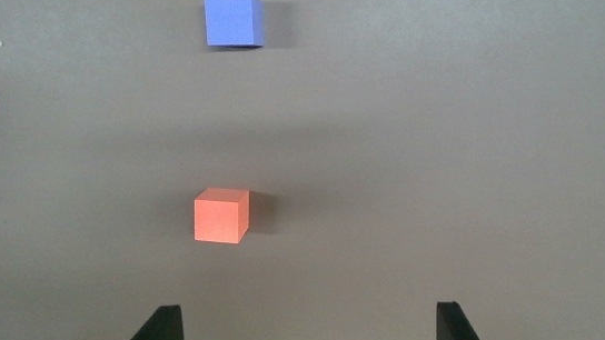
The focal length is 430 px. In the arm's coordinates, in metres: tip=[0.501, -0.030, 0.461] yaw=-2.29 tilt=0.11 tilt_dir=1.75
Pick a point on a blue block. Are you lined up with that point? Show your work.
Blue block: pixel (232, 16)
Going straight down, the gripper lands at: (350, 129)
Error right in the picture ≈ -0.141 m
Error up in the picture ≈ 0.152 m
Picture right, in the arm's axes = (cos(yaw), sin(yaw)) = (cos(-2.29), sin(-2.29)) = (-0.659, -0.752)
Picture up, in the arm's axes = (-sin(yaw), cos(yaw)) = (0.752, -0.659)
Move = error right * picture right + error up * picture up = -0.141 * (-0.659, -0.752) + 0.152 * (0.752, -0.659) = (0.207, 0.006) m
New position = tip + move = (0.501, -0.030) + (0.207, 0.006) = (0.708, -0.024) m
Length of the move = sqrt(0.207^2 + 0.006^2) = 0.207 m
Lined up (within 0.02 m)? 0.207 >= 0.02, so no
